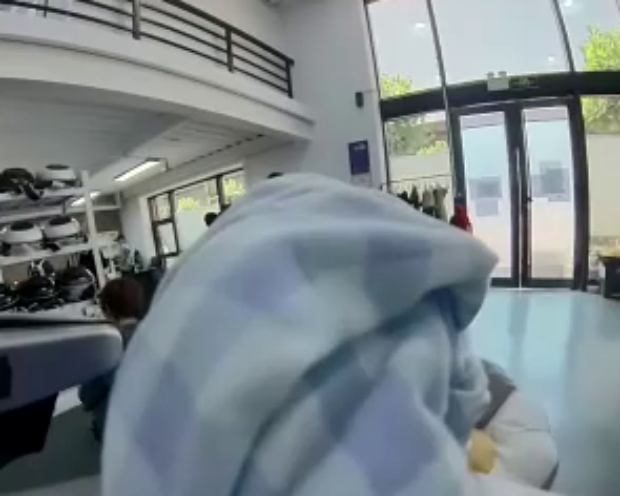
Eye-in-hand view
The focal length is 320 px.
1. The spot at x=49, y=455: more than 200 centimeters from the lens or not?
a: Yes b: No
b: No
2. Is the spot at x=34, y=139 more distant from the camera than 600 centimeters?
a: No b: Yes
a: No
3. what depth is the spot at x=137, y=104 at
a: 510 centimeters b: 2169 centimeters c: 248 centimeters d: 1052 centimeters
c: 248 centimeters
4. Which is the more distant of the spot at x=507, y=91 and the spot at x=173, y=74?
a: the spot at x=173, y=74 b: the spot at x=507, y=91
b: the spot at x=507, y=91
